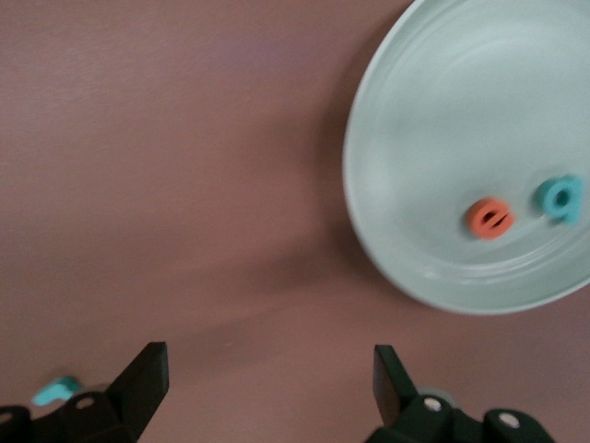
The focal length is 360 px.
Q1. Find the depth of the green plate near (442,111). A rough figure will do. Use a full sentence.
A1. Measured from the camera, the green plate near (442,111) is 20 centimetres away.

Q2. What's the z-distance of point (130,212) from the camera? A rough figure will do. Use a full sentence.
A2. In camera coordinates, point (130,212) has a depth of 21 centimetres.

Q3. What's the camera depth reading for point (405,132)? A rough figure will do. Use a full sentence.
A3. The camera sees point (405,132) at a depth of 20 centimetres.

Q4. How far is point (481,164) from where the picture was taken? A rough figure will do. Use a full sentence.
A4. Point (481,164) has a depth from the camera of 21 centimetres.

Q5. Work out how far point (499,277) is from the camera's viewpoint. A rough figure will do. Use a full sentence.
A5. The distance between the lens and point (499,277) is 23 centimetres.

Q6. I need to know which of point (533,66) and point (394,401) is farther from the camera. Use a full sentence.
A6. Between point (533,66) and point (394,401), the object deeper in the scene is point (533,66).

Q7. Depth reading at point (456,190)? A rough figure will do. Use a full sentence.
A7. From the viewpoint of this photo, point (456,190) is 22 centimetres away.

